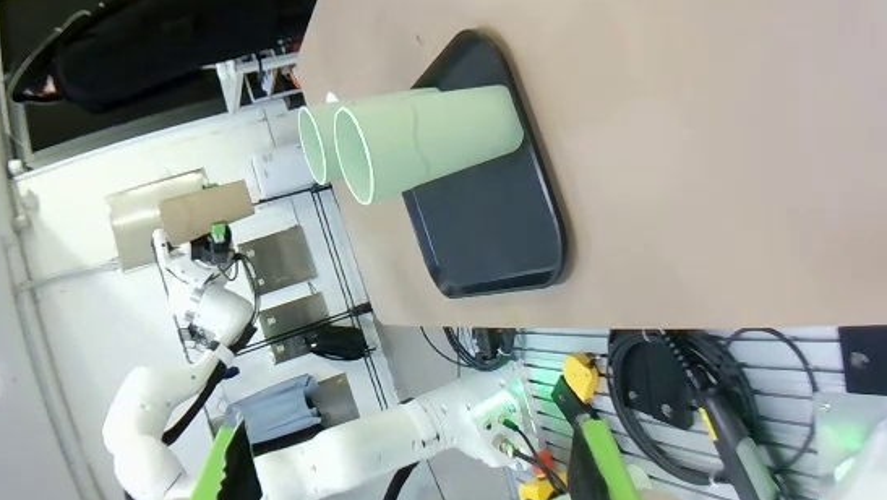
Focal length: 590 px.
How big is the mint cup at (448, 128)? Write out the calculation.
Physical span ≈ 16.7 cm
Edges: (340, 160), (514, 110)
Span in pixels = √((514 - 340)² + (160 - 110)²) = 181 px
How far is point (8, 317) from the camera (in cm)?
310.8
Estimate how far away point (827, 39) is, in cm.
23.4
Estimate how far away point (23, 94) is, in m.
2.070
